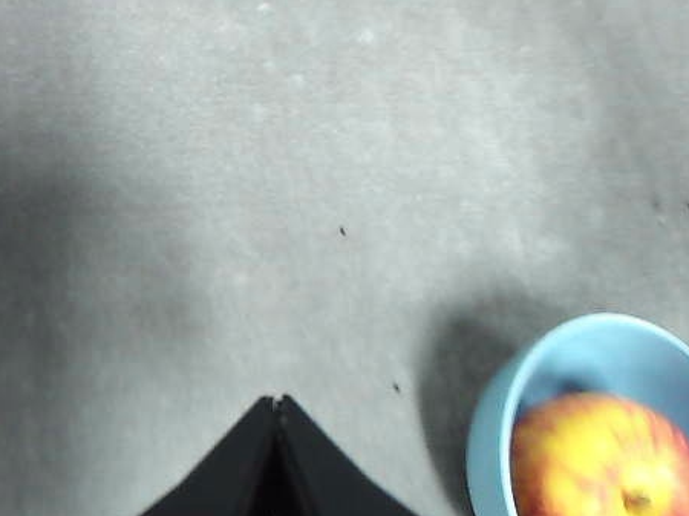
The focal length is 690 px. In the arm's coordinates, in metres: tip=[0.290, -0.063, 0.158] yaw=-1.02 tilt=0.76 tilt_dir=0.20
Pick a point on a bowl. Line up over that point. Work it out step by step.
Bowl: at (600, 369)
Where the gripper would land: (154, 488)
Gap right in the picture ≈ 0.185 m
Gap up in the picture ≈ 0.049 m
Picture right, in the arm's axes = (cos(yaw), sin(yaw)) = (cos(-1.02), sin(-1.02)) = (0.523, -0.852)
Picture up, in the arm's axes = (-sin(yaw), cos(yaw)) = (0.852, 0.523)
Move = gap right × picture right + gap up × picture up = 0.185 × (0.523, -0.852) + 0.049 × (0.852, 0.523) = (0.139, -0.132) m
New position = tip + move = (0.290, -0.063) + (0.139, -0.132) = (0.429, -0.195) m
Distance to move = √(0.139² + (-0.132)²) = 0.192 m
Already lined up (within 0.02 m)? 0.192 ≥ 0.02, so no
